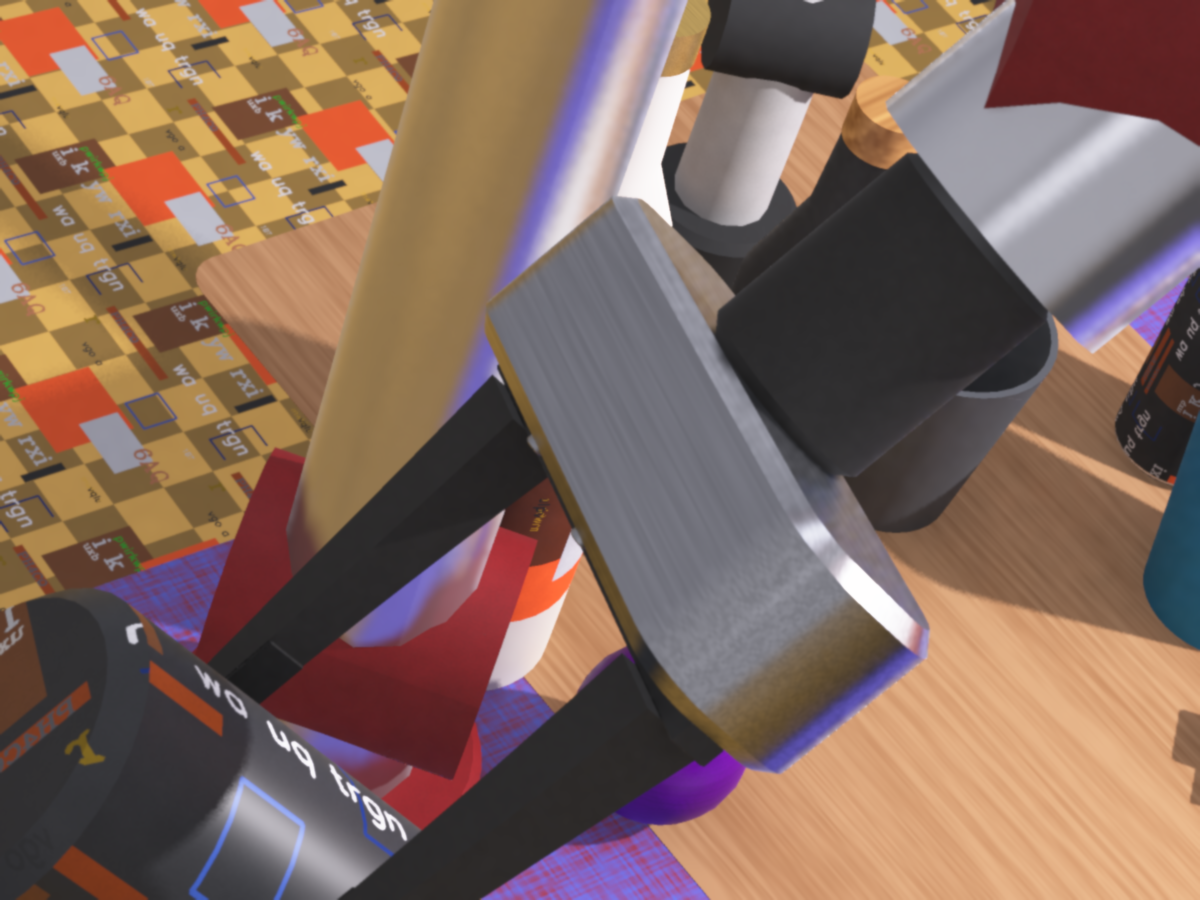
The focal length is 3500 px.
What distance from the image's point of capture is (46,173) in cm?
232.6

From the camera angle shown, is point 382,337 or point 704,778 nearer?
point 382,337

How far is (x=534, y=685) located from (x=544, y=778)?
2.020 ft

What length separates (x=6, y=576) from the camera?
2.08 metres

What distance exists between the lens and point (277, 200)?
2.37 m

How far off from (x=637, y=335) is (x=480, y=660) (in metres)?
0.42

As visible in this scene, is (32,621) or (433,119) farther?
(433,119)

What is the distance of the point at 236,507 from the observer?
2.17 metres

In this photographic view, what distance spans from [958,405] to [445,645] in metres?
0.29

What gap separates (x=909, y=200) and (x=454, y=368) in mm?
342

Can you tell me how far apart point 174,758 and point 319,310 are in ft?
2.36

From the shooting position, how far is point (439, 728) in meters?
1.14

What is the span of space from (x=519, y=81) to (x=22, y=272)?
4.506 ft

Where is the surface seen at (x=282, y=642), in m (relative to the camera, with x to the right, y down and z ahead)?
(-0.070, 0.043, 0.775)

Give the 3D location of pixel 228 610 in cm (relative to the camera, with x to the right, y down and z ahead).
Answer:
(-12.0, 5.2, 113.2)

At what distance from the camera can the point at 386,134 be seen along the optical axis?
8.009 ft

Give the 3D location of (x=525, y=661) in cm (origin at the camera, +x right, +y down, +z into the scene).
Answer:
(-2.8, 7.8, 129.5)

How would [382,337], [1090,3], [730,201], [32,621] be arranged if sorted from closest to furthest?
[1090,3] < [32,621] < [382,337] < [730,201]

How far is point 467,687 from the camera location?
1133 millimetres

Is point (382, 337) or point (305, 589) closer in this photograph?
point (305, 589)

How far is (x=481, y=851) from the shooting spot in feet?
2.27

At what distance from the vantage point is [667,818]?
1.24 m

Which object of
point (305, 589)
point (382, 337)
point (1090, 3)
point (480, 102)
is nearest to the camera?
point (1090, 3)
